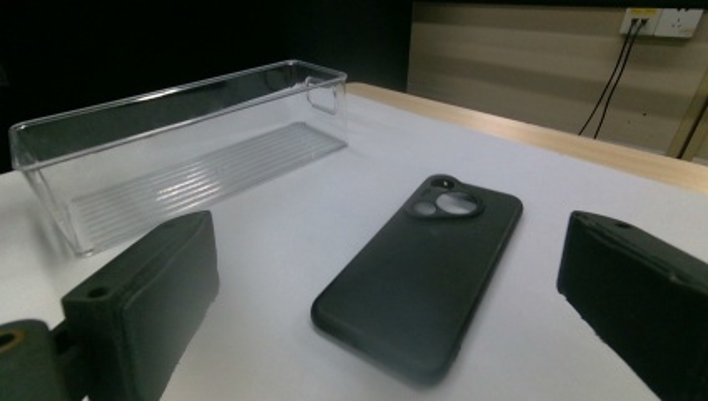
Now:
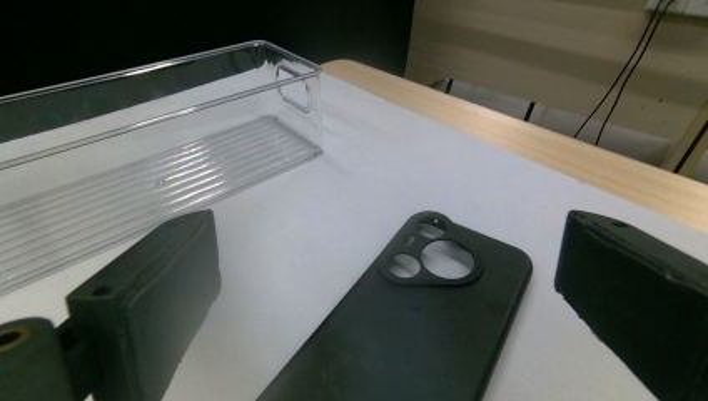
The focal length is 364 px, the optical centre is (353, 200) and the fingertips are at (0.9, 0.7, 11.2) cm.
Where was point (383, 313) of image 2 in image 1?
[410, 235]
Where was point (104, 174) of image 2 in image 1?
[174, 167]
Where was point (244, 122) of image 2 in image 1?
[279, 128]
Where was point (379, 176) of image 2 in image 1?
[397, 158]
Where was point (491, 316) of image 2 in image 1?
[491, 236]
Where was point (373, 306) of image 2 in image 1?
[402, 232]
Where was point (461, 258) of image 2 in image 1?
[467, 202]
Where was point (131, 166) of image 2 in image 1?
[192, 161]
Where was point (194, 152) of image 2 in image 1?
[241, 149]
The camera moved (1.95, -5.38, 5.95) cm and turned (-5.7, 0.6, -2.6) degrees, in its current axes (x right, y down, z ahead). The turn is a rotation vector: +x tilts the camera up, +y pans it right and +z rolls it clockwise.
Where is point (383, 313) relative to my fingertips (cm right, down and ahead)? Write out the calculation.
Match in image 1: (410, 235)
Lens distortion: small
Without the rotation = (410, 235) rotated by (5.7, -0.6, 2.6) degrees = (405, 201)
Shift in y = 201 - 313 = -112 px
Pixels from centre = 201 - 200 = 1 px
Depth = (focal length * move down - pixels from centre * move ahead) / shift = (364 * (-5.38) - 1 * 5.95) / (-112) = (-1958.32 - 5.95) / (-112) = -1964.27 / (-112) = 17.5 cm
Right of the camera = (x - centre x) * depth / focal length = (383 - 353) * 17.5 / 364 = 1.4 cm
Down from the camera = (y - centre y) * depth / focal length = (313 - 200) * 17.5 / 364 = 5.4 cm
From the fingertips = (right, down, depth) - fingertips = (1.4, 5.4, 17.5) - (0.9, 0.7, 11.2) = (0.5, 4.7, 6.3) cm
If I closed now, would that point be between the fingertips? no
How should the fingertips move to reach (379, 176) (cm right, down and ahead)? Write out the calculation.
Match in image 1: (397, 158)
Lens distortion: small
Without the rotation = (397, 158) rotated by (5.7, -0.6, 2.6) degrees = (397, 123)
Shift in y = 123 - 176 = -53 px
Pixels from centre = 123 - 200 = -77 px
Depth = (focal length * move down - pixels from centre * move ahead) / shift = (364 * (-5.38) - (-77) * 5.95) / (-53) = (-1958.32 - (-458.15)) / (-53) = -1500.17 / (-53) = 28.3 cm
Right of the camera = (x - centre x) * depth / focal length = (379 - 353) * 28.3 / 364 = 2.0 cm
Down from the camera = (y - centre y) * depth / focal length = (176 - 200) * 28.3 / 364 = -1.9 cm
From the fingertips = (right, down, depth) - fingertips = (2.0, -1.9, 28.3) - (0.9, 0.7, 11.2) = (1.1, -2.6, 17.1) cm
If I closed now, would that point be between the fingertips? no
